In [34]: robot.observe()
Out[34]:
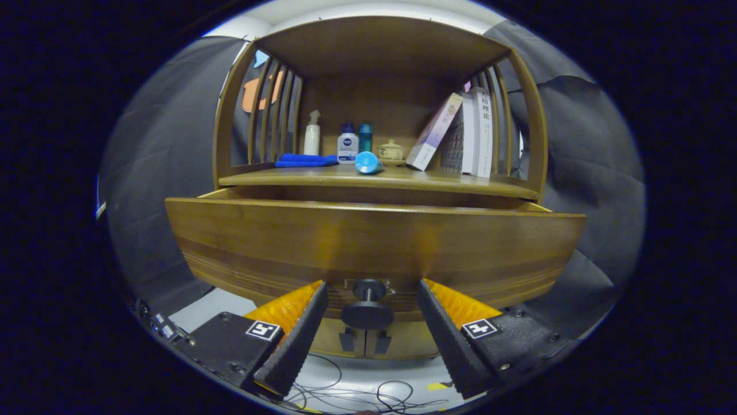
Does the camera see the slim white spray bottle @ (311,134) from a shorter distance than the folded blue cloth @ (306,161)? No
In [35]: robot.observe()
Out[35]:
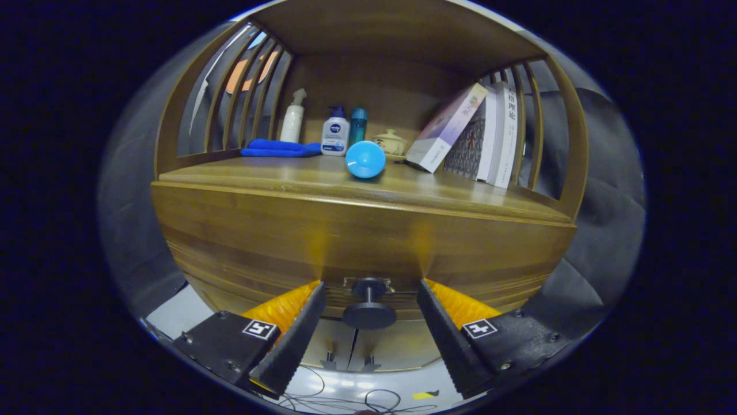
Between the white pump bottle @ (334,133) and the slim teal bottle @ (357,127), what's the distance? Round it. 6 centimetres
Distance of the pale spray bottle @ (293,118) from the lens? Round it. 41 centimetres
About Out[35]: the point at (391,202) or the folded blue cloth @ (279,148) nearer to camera The point at (391,202)
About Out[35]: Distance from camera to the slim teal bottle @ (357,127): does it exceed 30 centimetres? Yes
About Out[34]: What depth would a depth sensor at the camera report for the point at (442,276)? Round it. 14 centimetres
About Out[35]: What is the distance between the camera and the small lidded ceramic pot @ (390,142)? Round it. 43 centimetres
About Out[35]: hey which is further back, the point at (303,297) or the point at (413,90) The point at (413,90)
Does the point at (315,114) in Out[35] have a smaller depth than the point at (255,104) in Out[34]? No
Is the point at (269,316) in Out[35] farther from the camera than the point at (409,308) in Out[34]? No
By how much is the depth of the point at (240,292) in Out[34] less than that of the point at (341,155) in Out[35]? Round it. 32 centimetres
